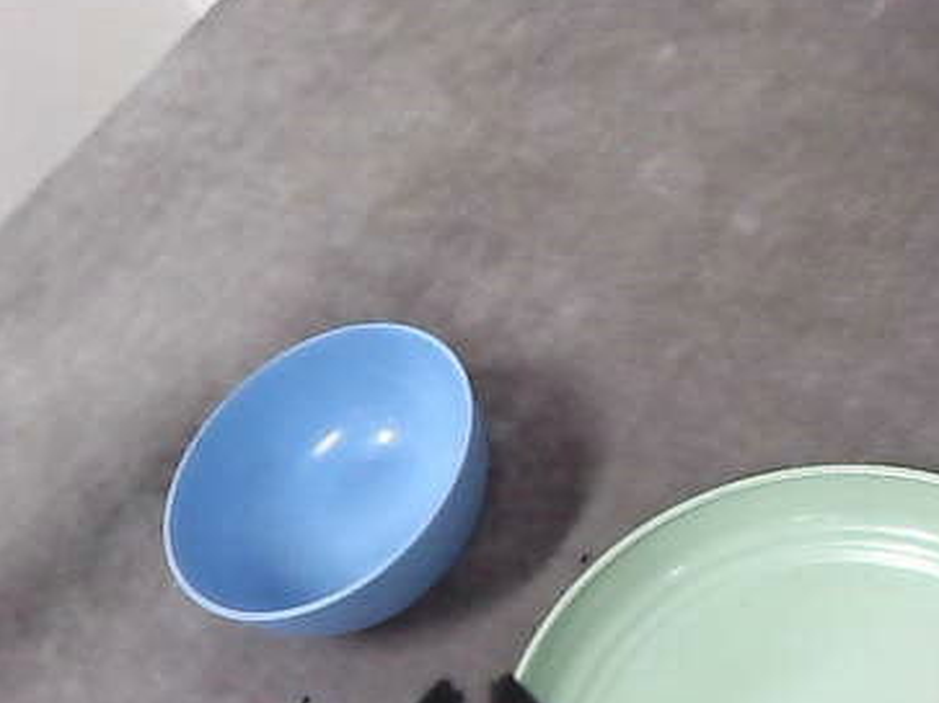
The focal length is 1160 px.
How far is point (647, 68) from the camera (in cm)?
58.8
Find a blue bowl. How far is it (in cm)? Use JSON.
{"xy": [327, 494], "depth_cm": 49.9}
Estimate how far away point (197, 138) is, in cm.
75.4
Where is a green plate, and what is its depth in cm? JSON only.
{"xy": [878, 693], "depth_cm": 35.2}
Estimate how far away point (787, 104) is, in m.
0.527
